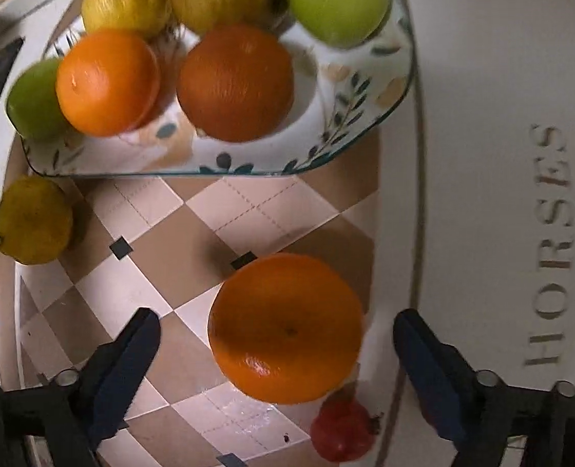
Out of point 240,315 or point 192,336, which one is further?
point 192,336

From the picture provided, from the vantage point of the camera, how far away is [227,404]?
0.501ft

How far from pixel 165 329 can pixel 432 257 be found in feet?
0.477

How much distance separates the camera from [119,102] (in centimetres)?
13.0

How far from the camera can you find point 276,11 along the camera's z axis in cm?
13.4

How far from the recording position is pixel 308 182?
0.156 meters

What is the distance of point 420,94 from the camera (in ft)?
0.492

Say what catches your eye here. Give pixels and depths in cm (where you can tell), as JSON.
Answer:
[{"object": "word HORSES", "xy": [550, 246]}, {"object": "patterned glass plate", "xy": [360, 123]}, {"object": "loose orange", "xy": [286, 328], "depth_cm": 10.5}, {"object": "small red fruit", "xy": [342, 433], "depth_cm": 11.9}, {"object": "yellow lemon", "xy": [34, 220], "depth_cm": 13.8}]

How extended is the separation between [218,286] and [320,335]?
0.072m

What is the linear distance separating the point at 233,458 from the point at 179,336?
0.081 meters

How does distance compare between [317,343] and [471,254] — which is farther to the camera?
[471,254]

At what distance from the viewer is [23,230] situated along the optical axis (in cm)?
13.3

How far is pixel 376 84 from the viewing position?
13.6cm

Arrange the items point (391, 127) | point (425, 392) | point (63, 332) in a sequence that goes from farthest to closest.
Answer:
point (63, 332)
point (391, 127)
point (425, 392)

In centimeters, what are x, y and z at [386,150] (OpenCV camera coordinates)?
(5.0, -4.2, 15.1)

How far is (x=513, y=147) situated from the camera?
138 mm

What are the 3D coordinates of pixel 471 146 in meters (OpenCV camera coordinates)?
(0.098, -0.045, 0.143)

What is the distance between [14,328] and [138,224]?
0.567 feet
